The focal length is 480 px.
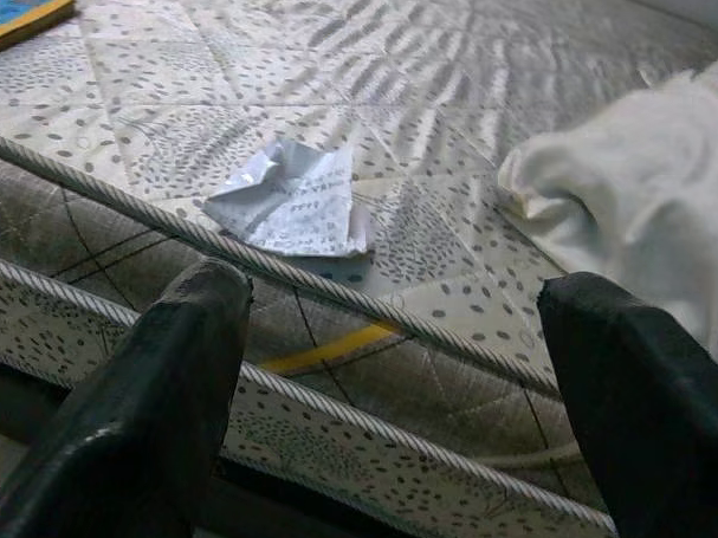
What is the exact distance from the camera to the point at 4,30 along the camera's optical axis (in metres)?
0.356

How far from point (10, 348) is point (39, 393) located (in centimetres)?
7.2

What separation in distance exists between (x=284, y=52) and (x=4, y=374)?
0.391m

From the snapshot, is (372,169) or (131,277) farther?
(372,169)

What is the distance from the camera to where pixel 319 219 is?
286 mm

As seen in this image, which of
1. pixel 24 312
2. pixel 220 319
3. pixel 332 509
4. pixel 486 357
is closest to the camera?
pixel 220 319

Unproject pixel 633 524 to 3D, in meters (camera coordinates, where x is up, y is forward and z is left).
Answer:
(-0.038, 0.072, -0.041)

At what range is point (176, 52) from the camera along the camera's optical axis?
41.5cm

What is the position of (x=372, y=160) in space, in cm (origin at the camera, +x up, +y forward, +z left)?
(8.6, 38.1, -1.0)

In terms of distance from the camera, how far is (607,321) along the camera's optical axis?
0.249 feet

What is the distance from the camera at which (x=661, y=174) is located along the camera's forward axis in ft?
0.966

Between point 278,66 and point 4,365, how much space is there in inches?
14.03

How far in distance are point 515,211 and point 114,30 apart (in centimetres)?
36.7

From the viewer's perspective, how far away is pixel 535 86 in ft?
1.993

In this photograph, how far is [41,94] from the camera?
32.8cm

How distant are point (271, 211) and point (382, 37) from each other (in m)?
0.377

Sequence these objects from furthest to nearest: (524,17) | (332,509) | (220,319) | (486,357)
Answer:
(524,17)
(332,509)
(486,357)
(220,319)

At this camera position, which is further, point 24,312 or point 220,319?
point 24,312

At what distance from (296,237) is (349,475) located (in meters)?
0.183

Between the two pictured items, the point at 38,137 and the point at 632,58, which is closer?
the point at 38,137

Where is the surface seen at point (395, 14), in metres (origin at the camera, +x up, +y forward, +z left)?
(0.340, 0.643, -0.049)

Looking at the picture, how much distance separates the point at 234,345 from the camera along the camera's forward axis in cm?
9.0

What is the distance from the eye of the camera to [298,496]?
1.336 feet
